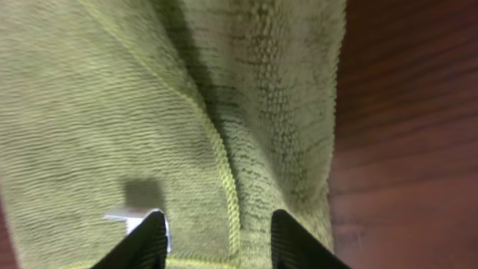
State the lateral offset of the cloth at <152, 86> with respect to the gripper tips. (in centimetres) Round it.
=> left 3 cm
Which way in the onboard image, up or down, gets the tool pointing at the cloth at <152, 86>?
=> up
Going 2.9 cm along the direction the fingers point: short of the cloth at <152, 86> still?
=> yes
